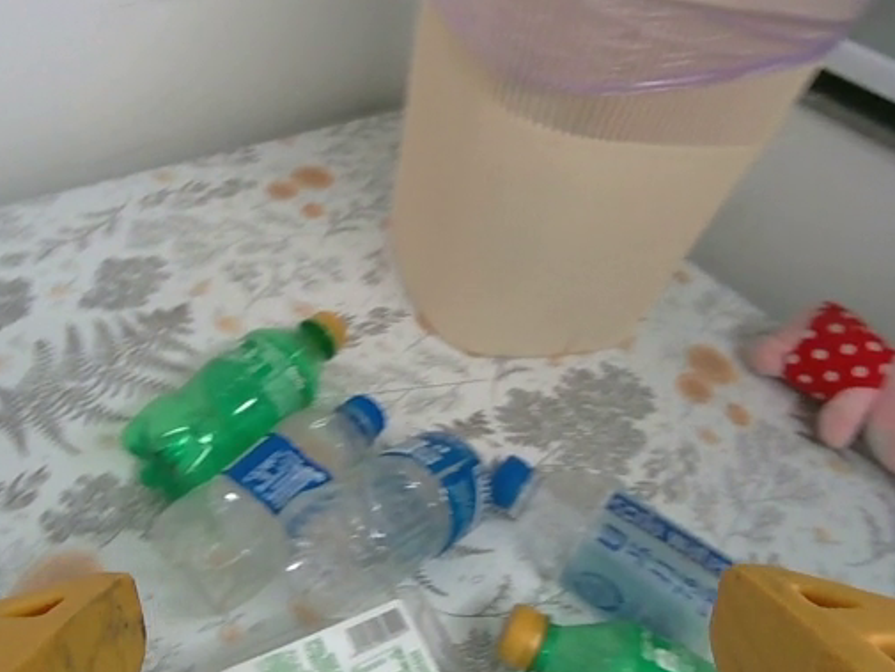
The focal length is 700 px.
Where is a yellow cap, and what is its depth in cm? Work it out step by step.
Position in the image: (523, 632)
Endpoints: (510, 665), (534, 608)
Apparent span = √((534 - 510)² + (665 - 608)²) = 62 px
True span ≈ 3.0 cm
Depth = focal length × true span / apparent span = 700 × 3.0 / 62 = 33.9 cm
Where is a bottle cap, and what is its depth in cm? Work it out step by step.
Position in the image: (513, 476)
Endpoints: (493, 505), (522, 460)
Apparent span = √((522 - 493)² + (505 - 460)²) = 54 px
True span ≈ 3.2 cm
Depth = focal length × true span / apparent span = 700 × 3.2 / 54 = 41.5 cm
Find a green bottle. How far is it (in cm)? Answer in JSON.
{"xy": [194, 431], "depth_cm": 38.0}
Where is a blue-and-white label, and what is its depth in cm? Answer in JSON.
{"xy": [275, 472], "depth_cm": 36.8}
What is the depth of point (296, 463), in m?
0.38
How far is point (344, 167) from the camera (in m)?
0.70
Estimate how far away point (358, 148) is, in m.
0.73
